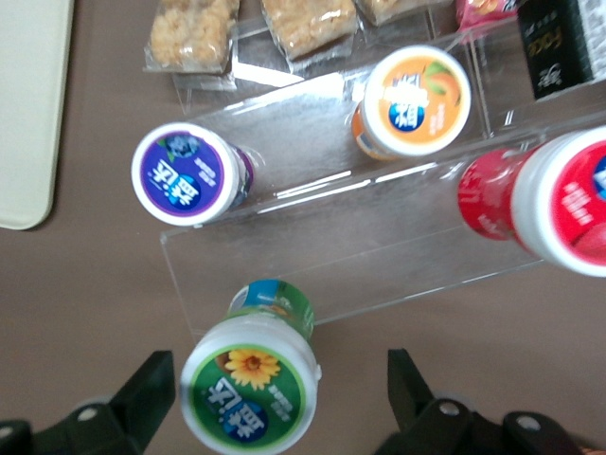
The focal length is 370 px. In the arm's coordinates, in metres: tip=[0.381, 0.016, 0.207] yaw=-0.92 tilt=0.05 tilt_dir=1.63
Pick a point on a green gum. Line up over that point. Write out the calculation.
Green gum: pixel (251, 385)
Where the gripper would land: (284, 353)
Error right in the picture ≈ -0.011 m
Error up in the picture ≈ -0.004 m
Picture right, in the arm's axes = (cos(yaw), sin(yaw)) = (cos(-0.92), sin(-0.92)) = (0.606, -0.796)
Picture up, in the arm's axes = (-sin(yaw), cos(yaw)) = (0.796, 0.606)
Move = error right × picture right + error up × picture up = -0.011 × (0.606, -0.796) + (-0.004) × (0.796, 0.606) = (-0.010, 0.006) m
Target = tip + move = (0.381, 0.016) + (-0.010, 0.006) = (0.371, 0.022) m
Distance to move = √((-0.010)² + 0.006²) = 0.012 m
Lined up already (within 0.02 m)? 0.012 < 0.02, so yes
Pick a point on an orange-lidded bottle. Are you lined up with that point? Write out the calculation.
Orange-lidded bottle: pixel (415, 101)
Where the gripper would land: (284, 353)
Error right in the picture ≈ 0.065 m
Error up in the picture ≈ 0.113 m
Picture right, in the arm's axes = (cos(yaw), sin(yaw)) = (cos(-0.92), sin(-0.92)) = (0.606, -0.796)
Picture up, in the arm's axes = (-sin(yaw), cos(yaw)) = (0.796, 0.606)
Move = error right × picture right + error up × picture up = 0.065 × (0.606, -0.796) + 0.113 × (0.796, 0.606) = (0.129, 0.017) m
Target = tip + move = (0.381, 0.016) + (0.129, 0.017) = (0.510, 0.033) m
Distance to move = √(0.129² + 0.017²) = 0.130 m
Lined up (within 0.02 m)? 0.130 ≥ 0.02, so no
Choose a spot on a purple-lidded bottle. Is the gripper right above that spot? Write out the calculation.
Purple-lidded bottle: pixel (183, 174)
Where the gripper would land: (284, 353)
Error right in the picture ≈ -0.056 m
Error up in the picture ≈ 0.079 m
Picture right, in the arm's axes = (cos(yaw), sin(yaw)) = (cos(-0.92), sin(-0.92)) = (0.606, -0.796)
Picture up, in the arm's axes = (-sin(yaw), cos(yaw)) = (0.796, 0.606)
Move = error right × picture right + error up × picture up = -0.056 × (0.606, -0.796) + 0.079 × (0.796, 0.606) = (0.029, 0.092) m
Target = tip + move = (0.381, 0.016) + (0.029, 0.092) = (0.410, 0.108) m
Distance to move = √(0.029² + 0.092²) = 0.096 m
Lined up (within 0.02 m)? 0.096 ≥ 0.02, so no
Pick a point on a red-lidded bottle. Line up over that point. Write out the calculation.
Red-lidded bottle: pixel (558, 199)
Where the gripper would land: (284, 353)
Error right in the picture ≈ 0.101 m
Error up in the picture ≈ 0.064 m
Picture right, in the arm's axes = (cos(yaw), sin(yaw)) = (cos(-0.92), sin(-0.92)) = (0.606, -0.796)
Picture up, in the arm's axes = (-sin(yaw), cos(yaw)) = (0.796, 0.606)
Move = error right × picture right + error up × picture up = 0.101 × (0.606, -0.796) + 0.064 × (0.796, 0.606) = (0.112, -0.042) m
Target = tip + move = (0.381, 0.016) + (0.112, -0.042) = (0.493, -0.026) m
Distance to move = √(0.112² + (-0.042)²) = 0.120 m
Lined up already (within 0.02 m)? 0.120 ≥ 0.02, so no
